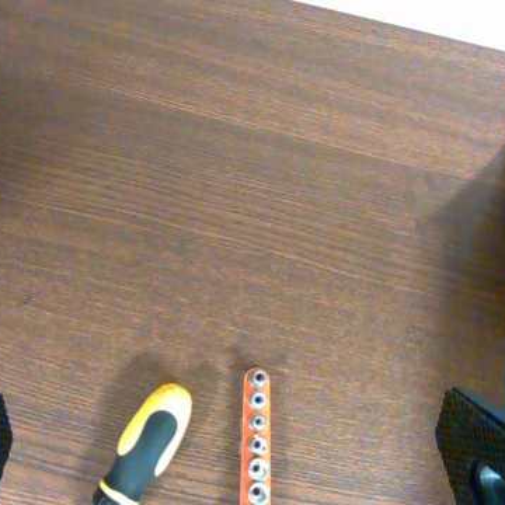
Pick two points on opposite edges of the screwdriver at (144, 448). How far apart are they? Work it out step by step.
Actual size ~ 3.0 cm
Opposite edges: (120, 436), (169, 461)
Size in pixels = sqrt((169 - 120)**2 + (461 - 436)**2) = 55 px
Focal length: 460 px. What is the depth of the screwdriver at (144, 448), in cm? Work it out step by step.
Depth = focal length * actual size / size in pixels = 460 * 3.0 / 55 = 25.1 cm
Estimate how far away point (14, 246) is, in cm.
30.8
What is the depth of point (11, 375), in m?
0.278
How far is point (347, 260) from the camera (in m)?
0.327
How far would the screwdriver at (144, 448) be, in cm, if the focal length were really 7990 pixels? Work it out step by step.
Depth = focal length * actual size / size in pixels = 7990 * 3.0 / 55 = 435.8 cm
